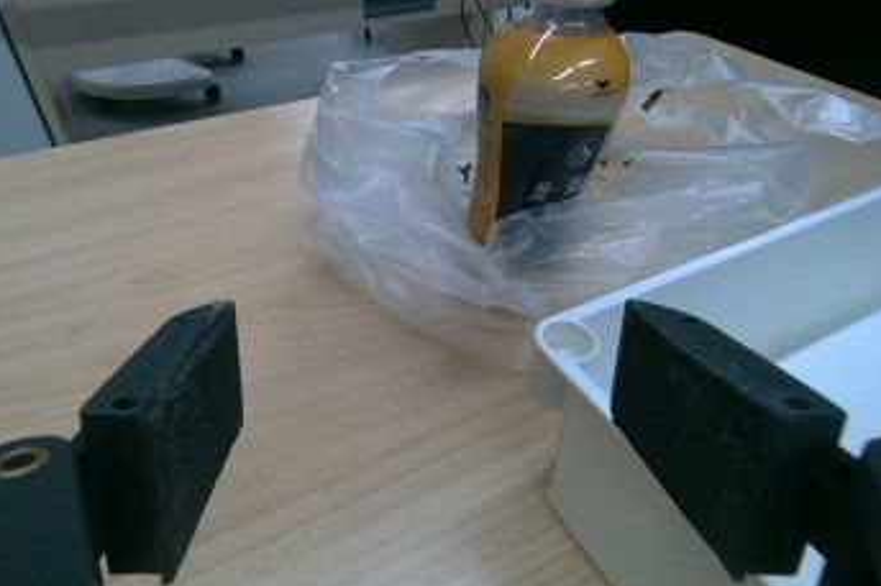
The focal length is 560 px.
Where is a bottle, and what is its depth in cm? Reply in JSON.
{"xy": [544, 118], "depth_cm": 20.6}
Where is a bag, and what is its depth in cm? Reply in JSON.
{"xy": [403, 216], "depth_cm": 21.2}
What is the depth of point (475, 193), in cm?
25.5
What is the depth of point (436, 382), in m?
0.26
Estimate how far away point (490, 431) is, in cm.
23.8
